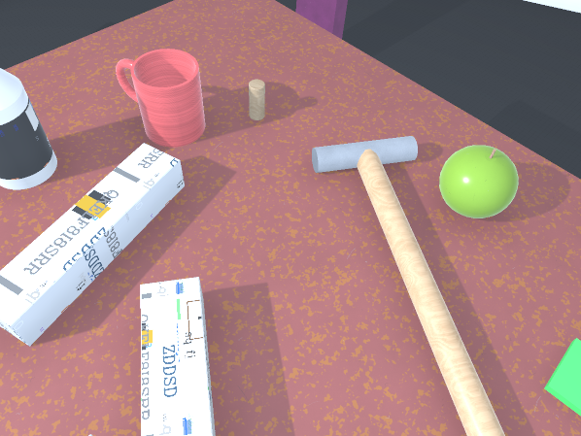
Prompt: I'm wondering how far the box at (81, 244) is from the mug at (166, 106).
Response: Somewhere around 16.5 centimetres.

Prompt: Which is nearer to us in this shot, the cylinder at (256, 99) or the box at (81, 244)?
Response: The nearer one is the box.

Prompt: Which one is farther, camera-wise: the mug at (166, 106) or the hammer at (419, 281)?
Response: I think the mug.

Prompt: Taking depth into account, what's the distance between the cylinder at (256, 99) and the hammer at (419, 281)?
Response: Roughly 26.7 centimetres in a straight line.

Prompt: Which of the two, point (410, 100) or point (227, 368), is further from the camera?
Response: Point (410, 100) is farther.

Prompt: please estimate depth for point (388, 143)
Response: 51.6 centimetres or so.

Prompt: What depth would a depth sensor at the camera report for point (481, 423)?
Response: Estimated at 34.8 centimetres.

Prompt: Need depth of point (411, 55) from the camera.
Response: That's 192.6 centimetres.

